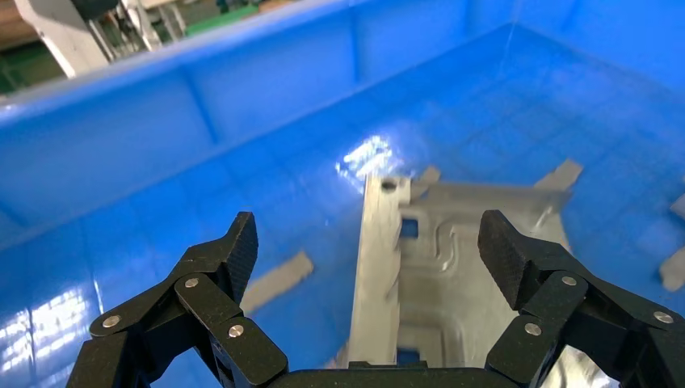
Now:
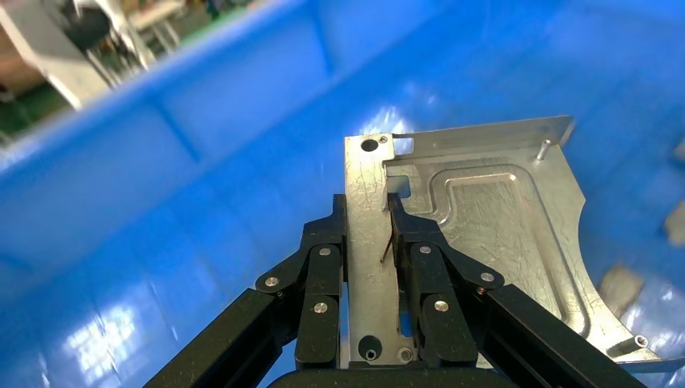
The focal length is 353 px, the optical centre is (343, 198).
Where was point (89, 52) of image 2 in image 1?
[91, 21]
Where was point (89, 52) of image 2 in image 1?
[91, 22]
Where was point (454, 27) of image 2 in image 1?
[466, 52]
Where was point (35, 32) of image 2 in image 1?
out of view
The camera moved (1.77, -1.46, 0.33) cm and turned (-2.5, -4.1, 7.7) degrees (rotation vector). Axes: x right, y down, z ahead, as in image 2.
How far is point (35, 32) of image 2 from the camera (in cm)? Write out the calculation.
Same point in image 1: out of view, so can't triangulate
Estimated depth ≈ 52.0 cm
